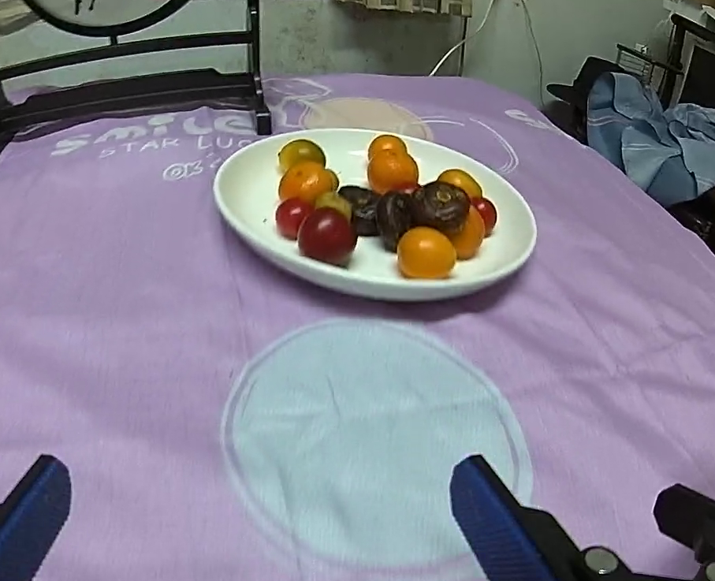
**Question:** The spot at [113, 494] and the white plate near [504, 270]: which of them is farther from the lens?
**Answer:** white plate near [504, 270]

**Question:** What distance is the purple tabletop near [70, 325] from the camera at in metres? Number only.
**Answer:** 0.263

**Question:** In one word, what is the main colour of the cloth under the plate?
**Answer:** Purple

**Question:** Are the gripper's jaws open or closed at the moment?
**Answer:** The gripper is open, with its two jaws spread wide apart.

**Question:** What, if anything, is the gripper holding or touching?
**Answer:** Nothing that can be seen

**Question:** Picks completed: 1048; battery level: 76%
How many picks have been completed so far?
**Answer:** So far, 1048 picks have been completed.

